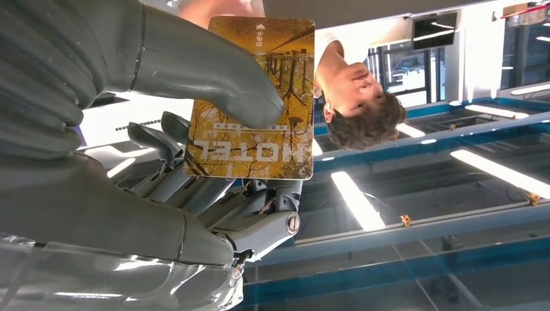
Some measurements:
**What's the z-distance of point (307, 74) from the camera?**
~5.2 inches

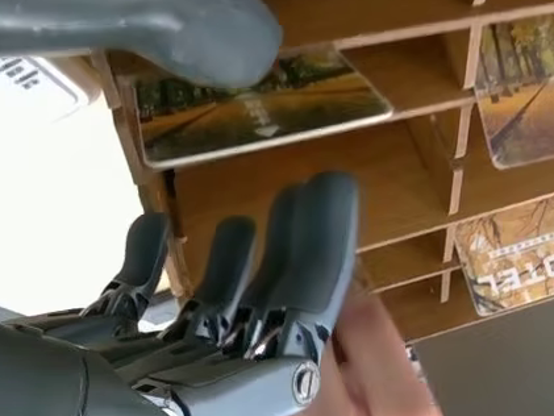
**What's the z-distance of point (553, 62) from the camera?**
~7.1 inches

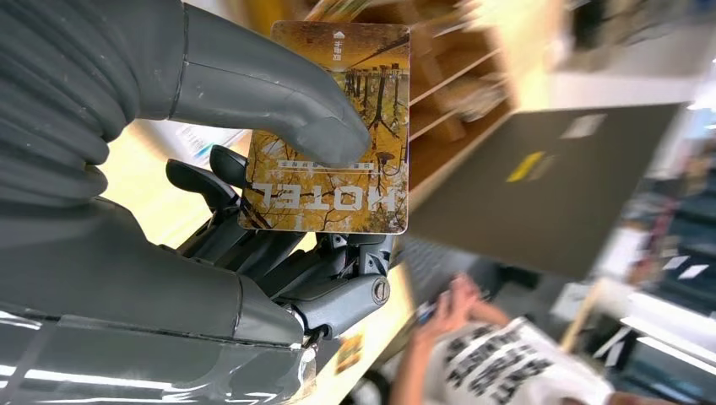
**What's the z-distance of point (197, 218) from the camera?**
~15.6 inches

